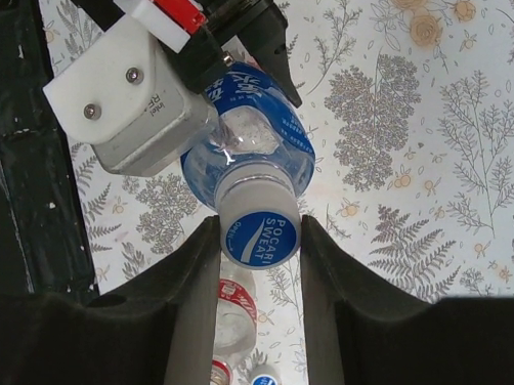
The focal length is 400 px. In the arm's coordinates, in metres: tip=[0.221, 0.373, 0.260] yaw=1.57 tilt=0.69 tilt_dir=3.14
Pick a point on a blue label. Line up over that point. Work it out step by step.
Blue label: at (261, 238)
Going straight down, the gripper lands at: (261, 225)
Gap right in the image: about 0.000 m
Gap up in the image: about 0.000 m
Image right, in the arm's axes = (cos(yaw), sin(yaw)) = (cos(1.57), sin(1.57)) = (0.001, 1.000)
Image up, in the arm's axes = (-sin(yaw), cos(yaw)) = (-1.000, 0.001)
Move = gap right * image right + gap up * image up = 0.000 * (0.001, 1.000) + 0.000 * (-1.000, 0.001) = (0.000, 0.000) m
Goal = tip + move = (0.221, 0.373) + (0.000, 0.000) = (0.221, 0.373) m
Distance to move = sqrt(0.000^2 + 0.000^2) = 0.000 m
Lined up before moving (within 0.02 m)? 0.000 < 0.02, so yes
